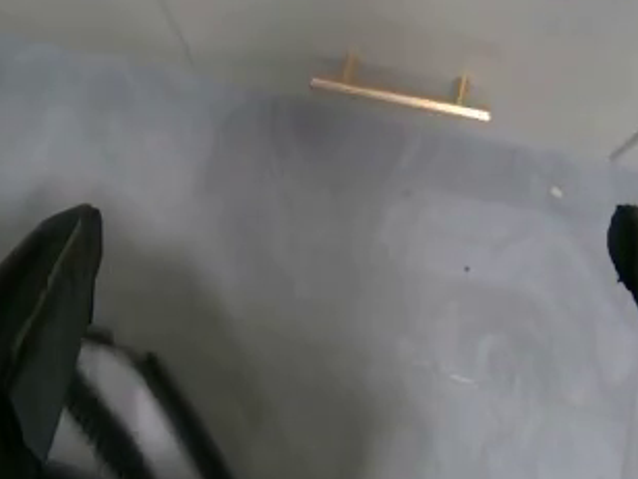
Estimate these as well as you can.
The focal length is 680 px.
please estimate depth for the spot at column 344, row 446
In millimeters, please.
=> Somewhere near 698 mm.
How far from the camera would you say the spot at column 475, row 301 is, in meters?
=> It's 0.718 m away.
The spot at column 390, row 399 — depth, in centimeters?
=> 70.2 cm.
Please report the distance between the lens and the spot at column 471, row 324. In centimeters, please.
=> About 71.3 cm from the camera.
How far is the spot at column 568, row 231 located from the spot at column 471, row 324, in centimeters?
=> It comes to 14.6 cm.
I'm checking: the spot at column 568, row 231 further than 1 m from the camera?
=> nope
